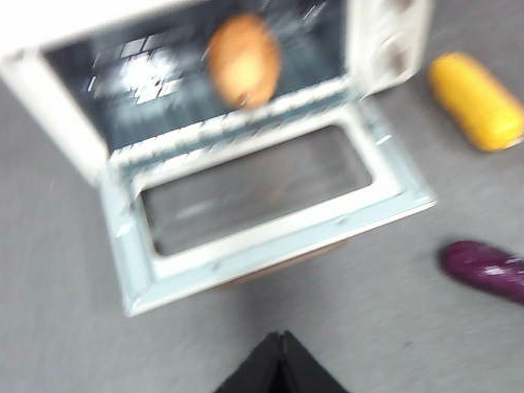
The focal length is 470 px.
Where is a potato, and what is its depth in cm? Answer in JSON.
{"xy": [244, 56], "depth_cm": 41.4}
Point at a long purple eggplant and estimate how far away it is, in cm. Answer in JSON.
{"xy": [476, 263], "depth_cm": 41.7}
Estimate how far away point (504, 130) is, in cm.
47.1
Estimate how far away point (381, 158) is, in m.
0.46
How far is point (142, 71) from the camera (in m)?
0.55
